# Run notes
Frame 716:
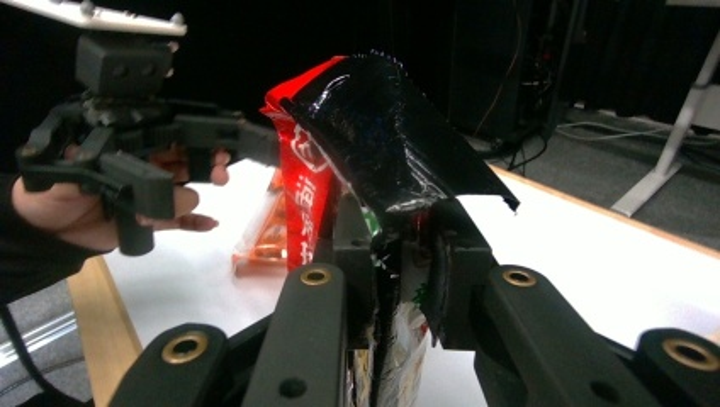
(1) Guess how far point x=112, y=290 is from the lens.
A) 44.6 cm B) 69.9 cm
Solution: A)
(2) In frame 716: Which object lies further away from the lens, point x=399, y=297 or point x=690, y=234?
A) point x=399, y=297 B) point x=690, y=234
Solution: B)
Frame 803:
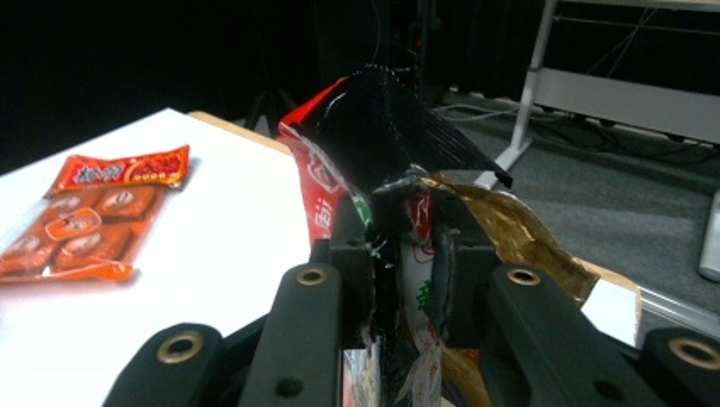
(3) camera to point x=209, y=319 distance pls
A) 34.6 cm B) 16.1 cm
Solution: A)
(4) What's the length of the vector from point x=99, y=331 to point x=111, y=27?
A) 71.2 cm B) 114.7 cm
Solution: B)
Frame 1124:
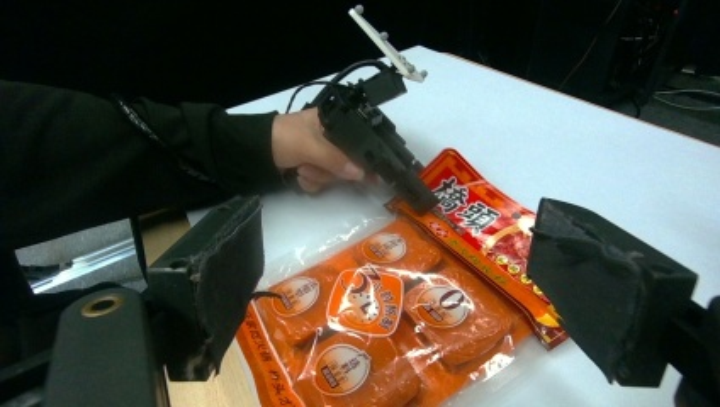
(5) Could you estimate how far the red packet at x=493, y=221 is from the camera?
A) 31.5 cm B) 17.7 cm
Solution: A)
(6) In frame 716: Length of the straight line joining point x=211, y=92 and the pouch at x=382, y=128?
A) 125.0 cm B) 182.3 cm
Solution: A)
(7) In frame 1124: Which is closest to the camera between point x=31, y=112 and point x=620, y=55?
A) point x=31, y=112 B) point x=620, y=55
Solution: A)
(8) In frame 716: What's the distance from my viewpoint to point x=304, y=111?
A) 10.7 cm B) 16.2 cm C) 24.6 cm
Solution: A)
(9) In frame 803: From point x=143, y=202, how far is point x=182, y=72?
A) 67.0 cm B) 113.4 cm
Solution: B)
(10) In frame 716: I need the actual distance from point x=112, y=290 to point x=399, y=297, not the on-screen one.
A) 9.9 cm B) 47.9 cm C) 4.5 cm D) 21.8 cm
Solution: B)
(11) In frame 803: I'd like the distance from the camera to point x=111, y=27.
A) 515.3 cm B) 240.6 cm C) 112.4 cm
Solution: C)
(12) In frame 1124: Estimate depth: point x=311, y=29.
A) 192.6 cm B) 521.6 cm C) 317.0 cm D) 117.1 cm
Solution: D)
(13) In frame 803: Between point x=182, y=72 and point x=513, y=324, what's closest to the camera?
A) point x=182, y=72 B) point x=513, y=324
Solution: B)
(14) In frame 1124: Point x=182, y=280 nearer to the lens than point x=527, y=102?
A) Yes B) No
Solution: A)
